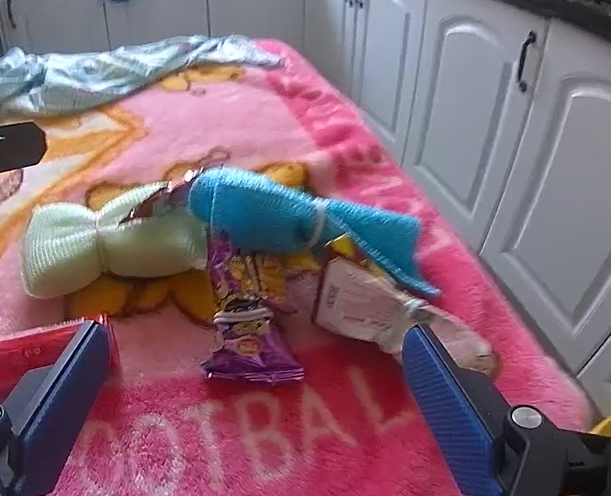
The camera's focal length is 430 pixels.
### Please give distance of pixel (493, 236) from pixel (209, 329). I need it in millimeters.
865 mm

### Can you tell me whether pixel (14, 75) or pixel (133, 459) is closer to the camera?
It's pixel (133, 459).

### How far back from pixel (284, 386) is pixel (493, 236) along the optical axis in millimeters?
719 mm farther.

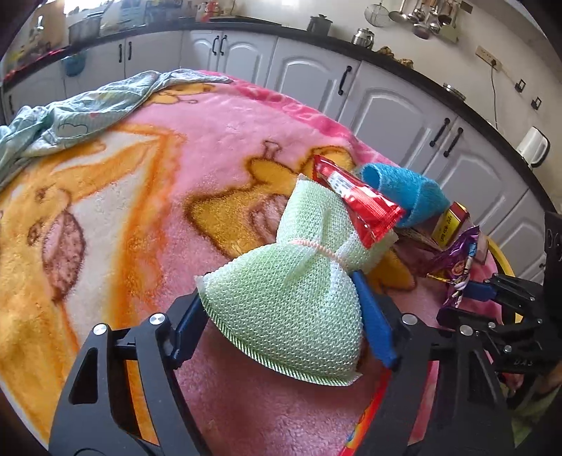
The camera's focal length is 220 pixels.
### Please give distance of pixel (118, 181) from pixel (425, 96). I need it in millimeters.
821 mm

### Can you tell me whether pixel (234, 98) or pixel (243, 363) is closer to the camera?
It's pixel (243, 363).

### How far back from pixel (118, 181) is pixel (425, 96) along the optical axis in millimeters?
361 mm farther.

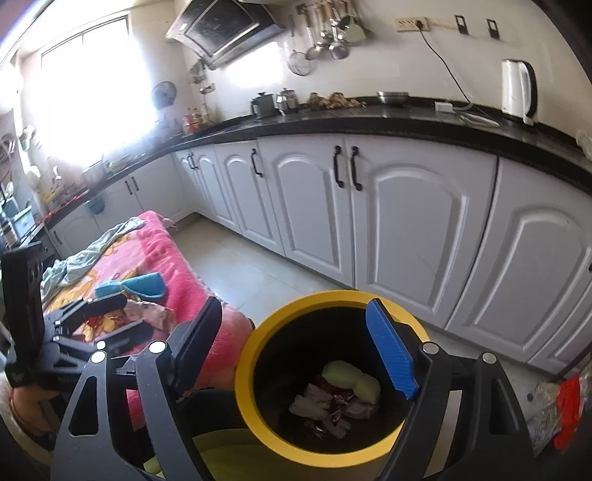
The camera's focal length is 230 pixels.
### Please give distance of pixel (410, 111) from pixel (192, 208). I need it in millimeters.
1846 mm

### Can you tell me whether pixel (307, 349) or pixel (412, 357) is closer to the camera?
It's pixel (412, 357).

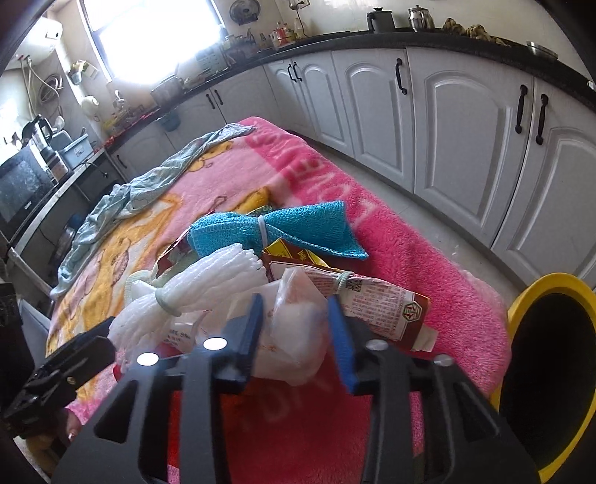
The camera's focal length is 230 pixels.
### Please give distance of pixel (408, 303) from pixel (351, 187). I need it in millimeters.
171 mm

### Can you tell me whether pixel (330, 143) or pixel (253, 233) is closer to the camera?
It's pixel (253, 233).

